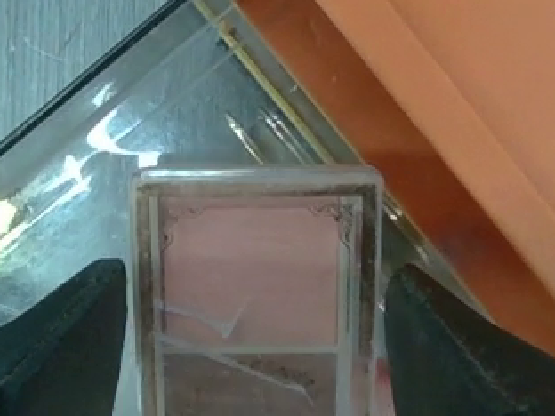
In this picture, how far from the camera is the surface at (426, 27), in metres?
0.113 metres.
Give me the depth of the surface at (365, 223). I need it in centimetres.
15.9 centimetres.
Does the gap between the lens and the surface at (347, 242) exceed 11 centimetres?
Yes.
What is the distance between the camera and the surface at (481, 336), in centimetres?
10.4 centimetres.
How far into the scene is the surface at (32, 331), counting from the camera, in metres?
0.105 metres.
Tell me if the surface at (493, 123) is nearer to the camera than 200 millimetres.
Yes.
